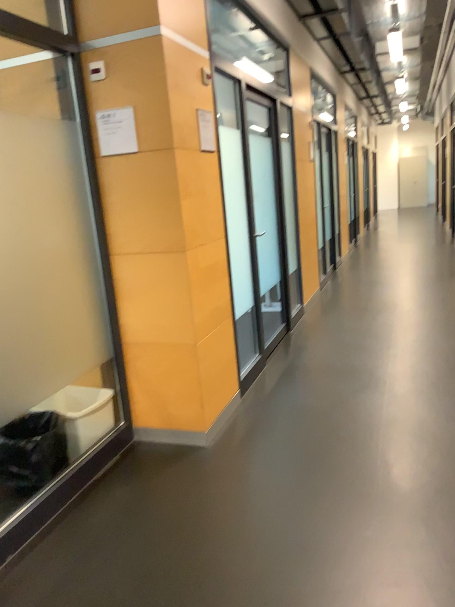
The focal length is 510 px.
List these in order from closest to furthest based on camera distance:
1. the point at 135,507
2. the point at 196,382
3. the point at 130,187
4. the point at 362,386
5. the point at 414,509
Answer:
the point at 414,509, the point at 135,507, the point at 130,187, the point at 196,382, the point at 362,386

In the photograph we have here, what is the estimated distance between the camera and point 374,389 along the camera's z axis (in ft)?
11.0

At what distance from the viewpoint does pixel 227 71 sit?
10.6 ft

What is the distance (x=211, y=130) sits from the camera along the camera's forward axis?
284 centimetres

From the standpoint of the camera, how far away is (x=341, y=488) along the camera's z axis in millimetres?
2281

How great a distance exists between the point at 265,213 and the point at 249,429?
6.32ft

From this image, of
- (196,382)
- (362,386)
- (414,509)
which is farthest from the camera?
(362,386)

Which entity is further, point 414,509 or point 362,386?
point 362,386

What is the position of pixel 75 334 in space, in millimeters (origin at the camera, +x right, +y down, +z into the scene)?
(-812, 174, 2688)

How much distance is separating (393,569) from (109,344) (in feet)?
5.74

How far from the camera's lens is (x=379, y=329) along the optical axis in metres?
4.56

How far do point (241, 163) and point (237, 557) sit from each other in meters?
2.57

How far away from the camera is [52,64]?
2535 millimetres

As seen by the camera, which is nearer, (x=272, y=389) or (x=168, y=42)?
(x=168, y=42)

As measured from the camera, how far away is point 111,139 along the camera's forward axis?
2.52 metres

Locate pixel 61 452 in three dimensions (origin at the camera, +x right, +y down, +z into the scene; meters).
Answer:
(-0.82, 0.74, 2.49)

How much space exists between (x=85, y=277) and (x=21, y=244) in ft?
2.15

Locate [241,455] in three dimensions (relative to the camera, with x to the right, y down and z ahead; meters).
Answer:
(0.07, 0.81, 2.65)

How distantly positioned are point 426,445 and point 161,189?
1862 millimetres

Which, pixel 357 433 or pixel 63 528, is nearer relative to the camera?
pixel 63 528

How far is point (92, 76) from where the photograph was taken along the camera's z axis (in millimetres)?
2477

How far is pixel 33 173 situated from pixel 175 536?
166 cm

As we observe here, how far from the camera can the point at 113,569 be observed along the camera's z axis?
75.2 inches
